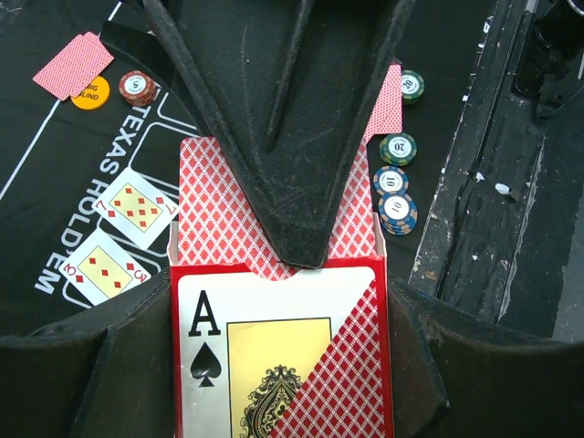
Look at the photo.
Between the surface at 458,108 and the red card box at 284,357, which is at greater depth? surface at 458,108
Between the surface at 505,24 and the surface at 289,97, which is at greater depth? surface at 505,24
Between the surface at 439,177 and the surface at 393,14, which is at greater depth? surface at 439,177
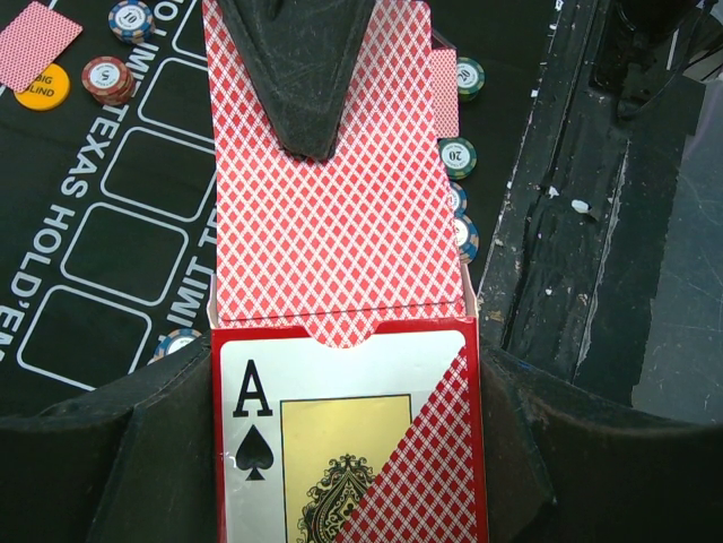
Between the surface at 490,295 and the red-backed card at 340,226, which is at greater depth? surface at 490,295
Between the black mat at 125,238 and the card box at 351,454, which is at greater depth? black mat
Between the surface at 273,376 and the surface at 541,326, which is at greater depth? surface at 541,326
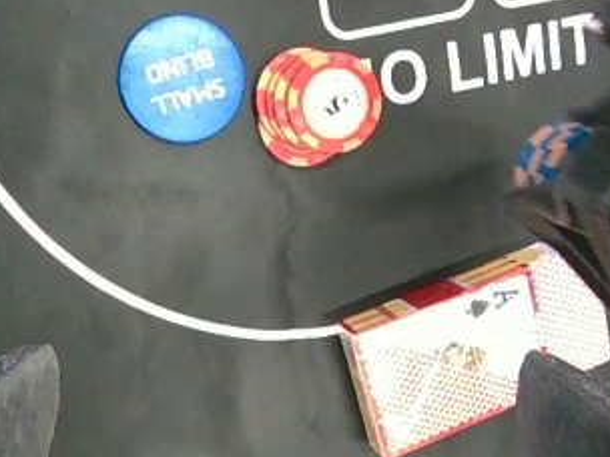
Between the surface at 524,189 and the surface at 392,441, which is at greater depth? surface at 392,441
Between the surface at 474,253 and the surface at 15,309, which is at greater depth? surface at 474,253
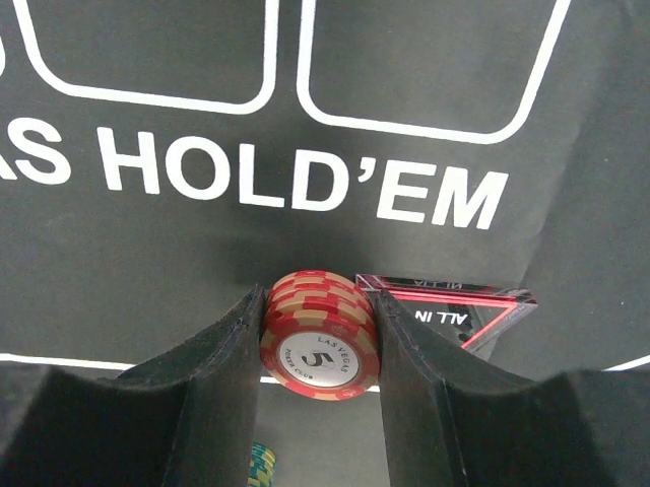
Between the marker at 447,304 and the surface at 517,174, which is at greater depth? marker at 447,304
